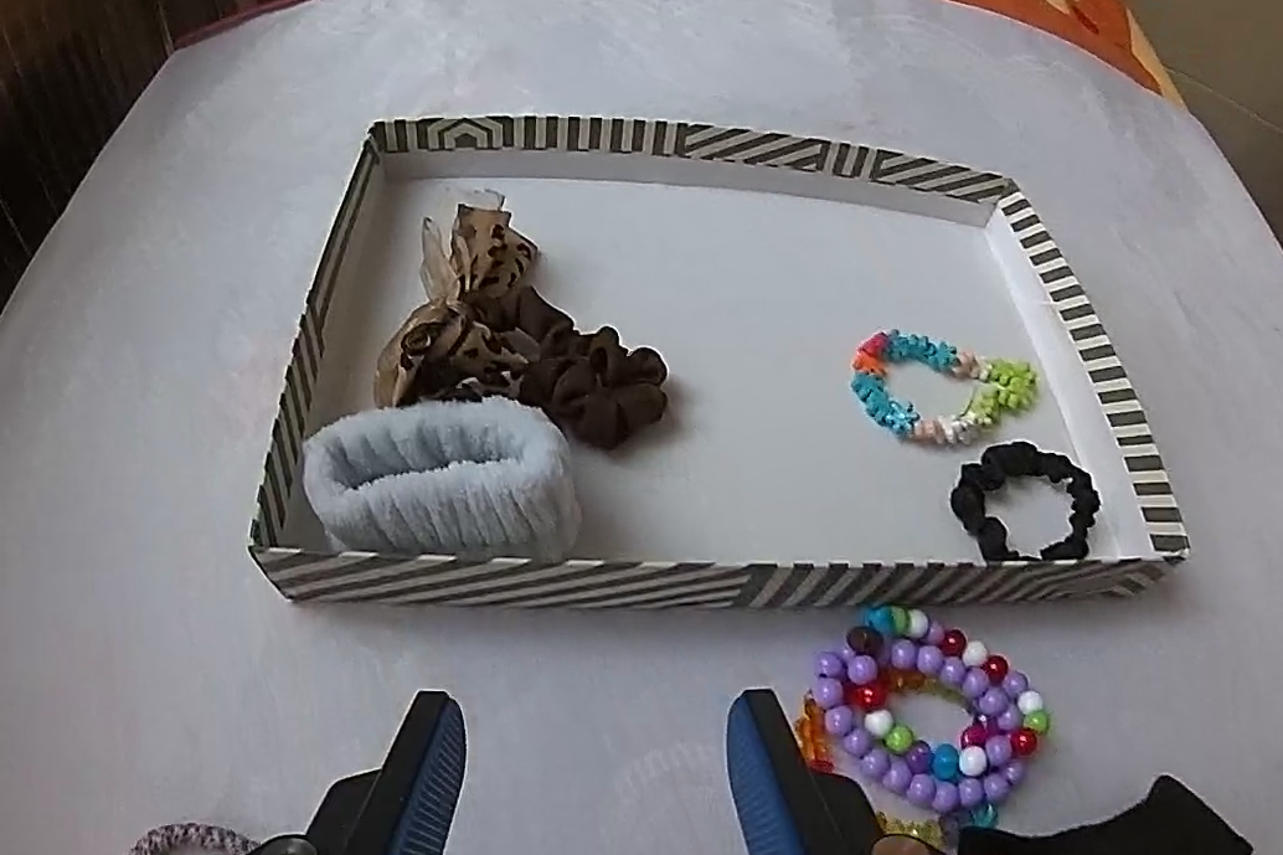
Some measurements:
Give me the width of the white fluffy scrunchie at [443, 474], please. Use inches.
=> 1.8
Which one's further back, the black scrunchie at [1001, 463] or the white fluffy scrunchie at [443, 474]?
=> black scrunchie
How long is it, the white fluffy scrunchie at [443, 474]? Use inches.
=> 3.1
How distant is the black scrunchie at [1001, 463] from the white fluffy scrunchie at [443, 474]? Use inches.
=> 8.3
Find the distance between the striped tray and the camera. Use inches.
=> 13.5
